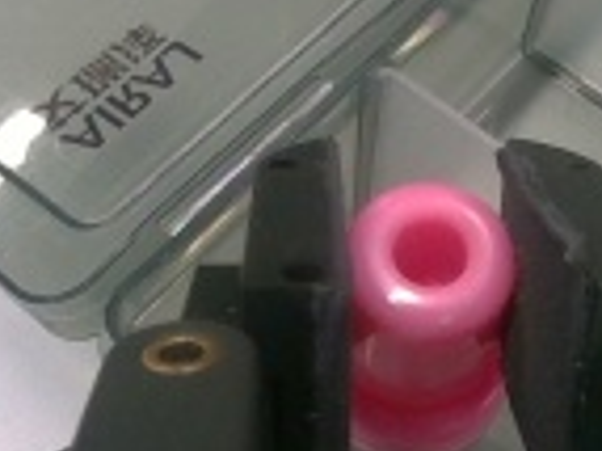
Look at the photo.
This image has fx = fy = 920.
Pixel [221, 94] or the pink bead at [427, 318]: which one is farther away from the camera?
pixel [221, 94]
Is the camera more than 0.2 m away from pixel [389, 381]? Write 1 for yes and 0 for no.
0
